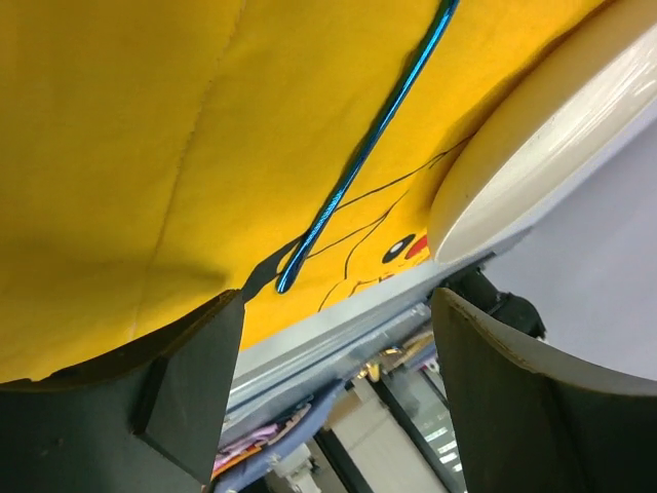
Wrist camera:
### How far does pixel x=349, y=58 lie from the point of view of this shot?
98 millimeters

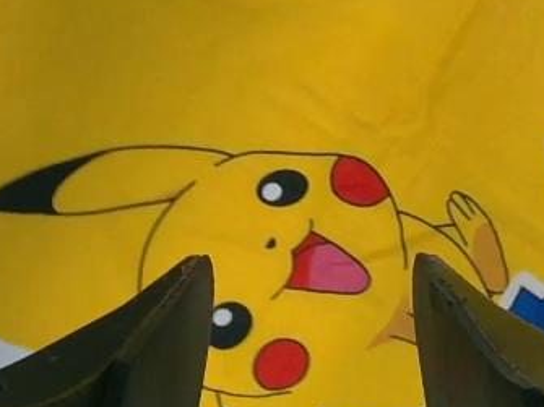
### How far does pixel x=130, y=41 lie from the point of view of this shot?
325 millimeters

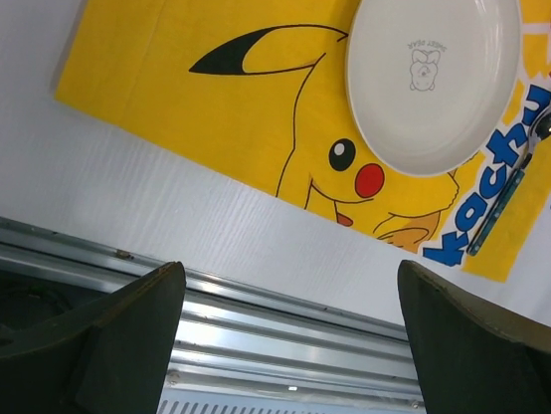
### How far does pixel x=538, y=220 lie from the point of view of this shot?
507 millimeters

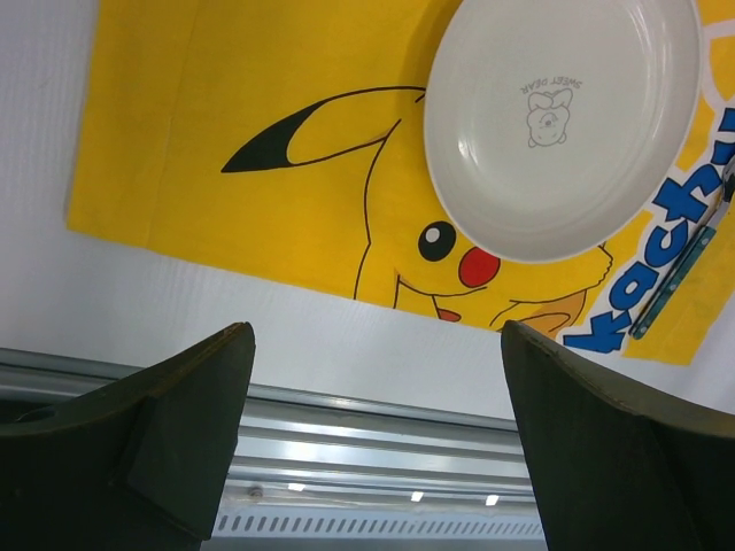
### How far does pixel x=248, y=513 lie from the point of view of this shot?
377 millimeters

